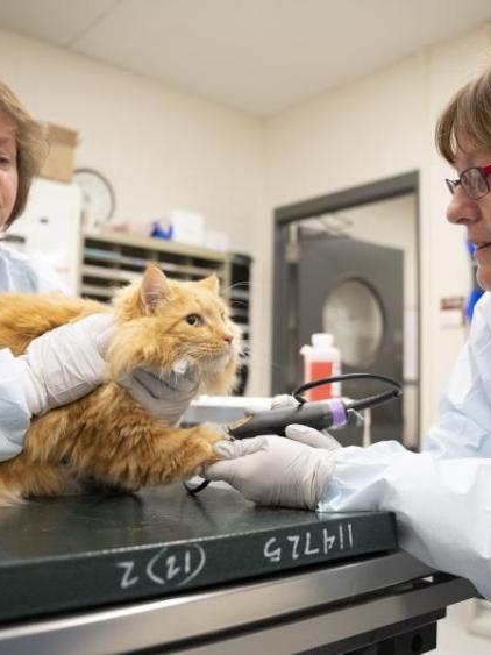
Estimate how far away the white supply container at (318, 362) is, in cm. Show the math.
Edge pixels: (318, 332), (326, 399)
Actual size ≈ 21.2 cm
Size in the image = √((326 − 318)² + (399 − 332)²) = 67 px
Focal length ≈ 560 px
Distance = focal length × actual size ÷ size in the image = 560 × 21.2 ÷ 67 = 177.2 cm
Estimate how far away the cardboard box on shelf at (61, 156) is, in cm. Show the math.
Edge pixels: (59, 125), (60, 182)
Actual size ≈ 32.7 cm
Size in the image = √((60 − 59)² + (182 − 125)²) = 57 px
Distance = focal length × actual size ÷ size in the image = 560 × 32.7 ÷ 57 = 321.3 cm
